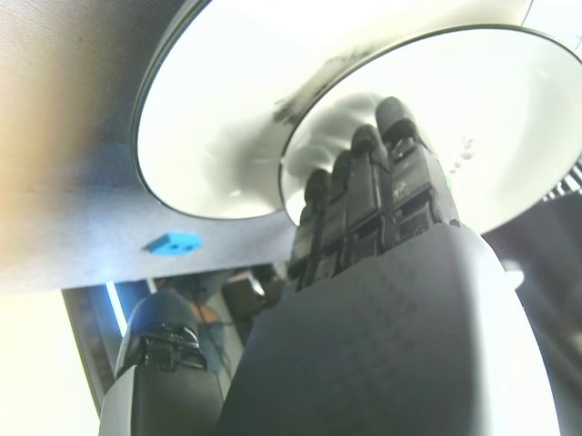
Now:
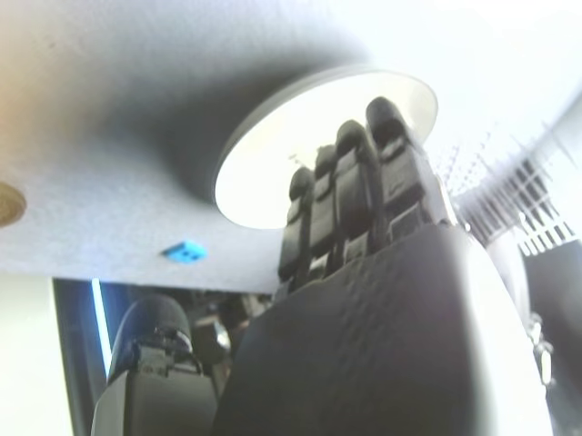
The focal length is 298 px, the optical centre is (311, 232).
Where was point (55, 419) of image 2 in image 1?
[82, 416]
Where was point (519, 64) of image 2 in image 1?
out of view
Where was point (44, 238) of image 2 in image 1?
out of view
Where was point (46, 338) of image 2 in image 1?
[60, 334]
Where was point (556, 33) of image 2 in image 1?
out of view
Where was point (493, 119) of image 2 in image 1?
out of view
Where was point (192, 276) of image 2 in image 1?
[196, 263]
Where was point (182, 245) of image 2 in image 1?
[165, 238]
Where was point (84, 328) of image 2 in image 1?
[99, 318]
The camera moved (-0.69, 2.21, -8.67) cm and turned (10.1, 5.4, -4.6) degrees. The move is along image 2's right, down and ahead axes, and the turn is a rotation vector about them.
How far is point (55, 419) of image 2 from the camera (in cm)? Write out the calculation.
In image 1: (82, 416)
Lens distortion: too large to triangulate
Estimated depth ~ 39.3 cm
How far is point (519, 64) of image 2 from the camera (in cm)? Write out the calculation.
In image 1: out of view, so can't triangulate
Estimated depth ~ 26.8 cm
